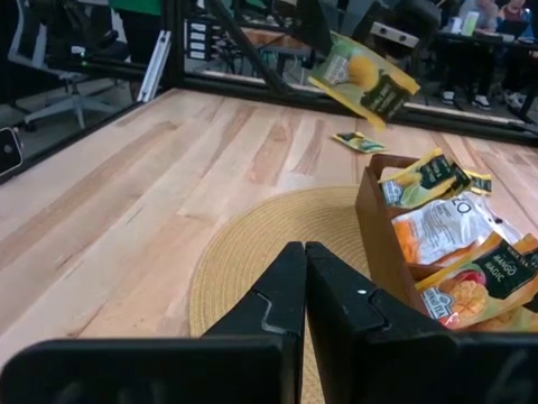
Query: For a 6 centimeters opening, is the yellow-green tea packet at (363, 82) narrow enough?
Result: yep
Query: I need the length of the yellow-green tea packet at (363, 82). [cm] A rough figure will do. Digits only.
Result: 7
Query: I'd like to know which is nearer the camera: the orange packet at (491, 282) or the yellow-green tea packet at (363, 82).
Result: orange packet
